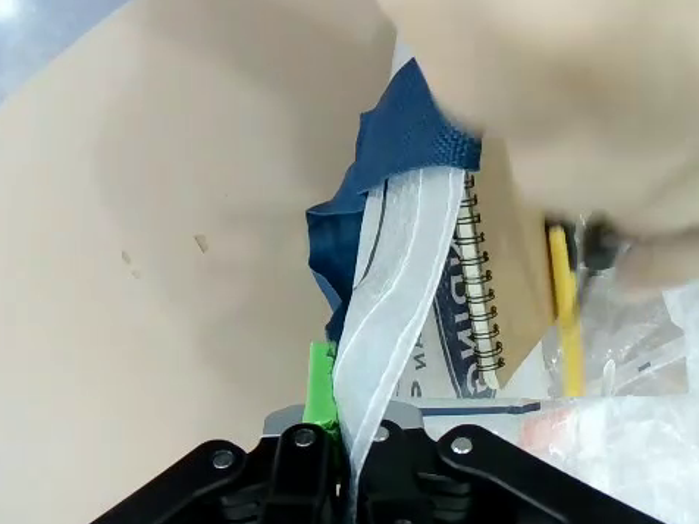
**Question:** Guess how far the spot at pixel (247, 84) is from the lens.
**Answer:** 34.7 cm

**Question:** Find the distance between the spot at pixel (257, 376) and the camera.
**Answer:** 36.0 cm

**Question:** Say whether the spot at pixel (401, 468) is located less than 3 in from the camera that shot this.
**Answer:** no

